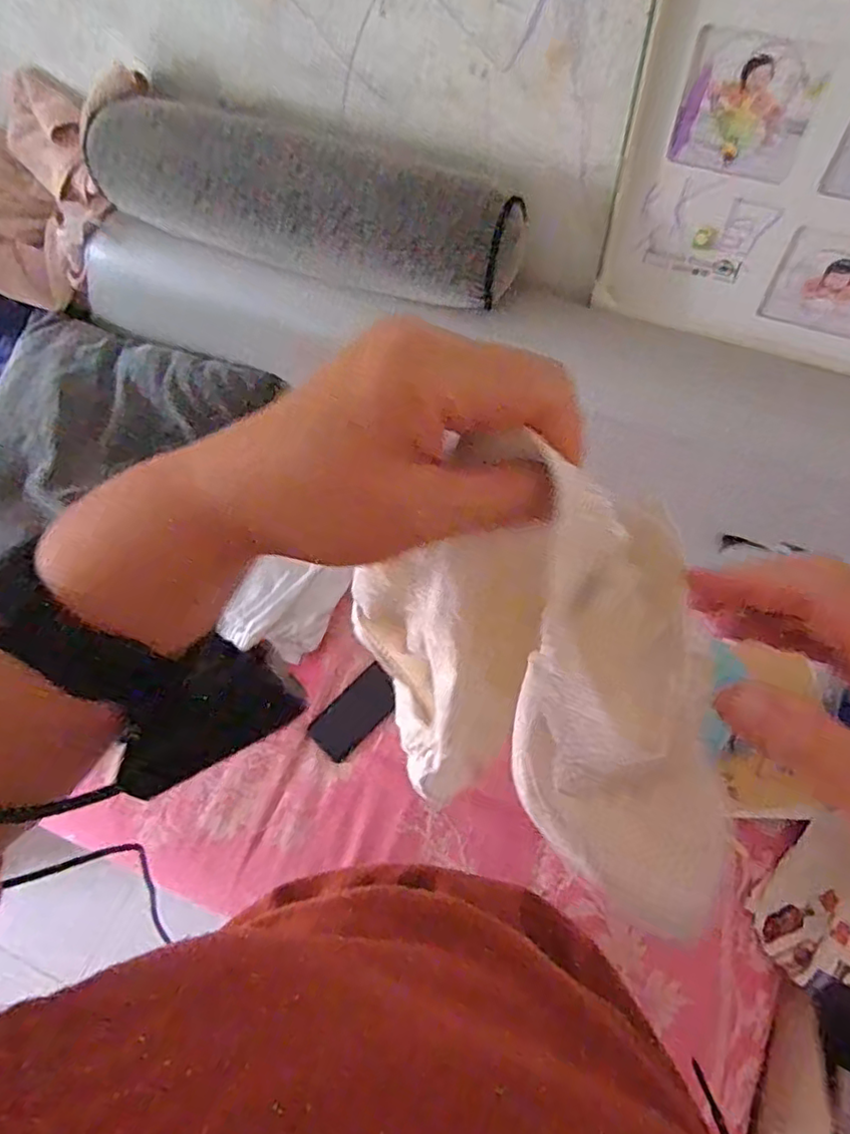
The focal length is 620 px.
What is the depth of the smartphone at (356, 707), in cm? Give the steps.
Edge pixels: (319, 750), (391, 678)
Actual size parallel to the image plane ≈ 15.3 cm
Size in pixels = √((391 - 319)² + (750 - 678)²) = 102 px
Distance = focal length · actual size / size in pixels = 620 · 15.3 / 102 = 93.0 cm
